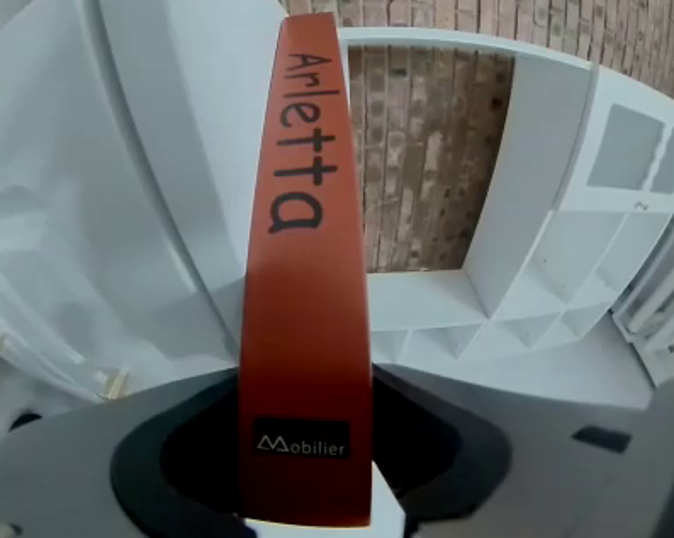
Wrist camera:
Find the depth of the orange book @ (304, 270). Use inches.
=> 3
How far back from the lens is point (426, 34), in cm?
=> 27
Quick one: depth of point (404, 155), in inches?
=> 28
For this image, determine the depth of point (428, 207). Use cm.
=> 83
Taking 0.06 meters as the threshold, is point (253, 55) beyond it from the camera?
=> yes
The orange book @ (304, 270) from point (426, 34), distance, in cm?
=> 40
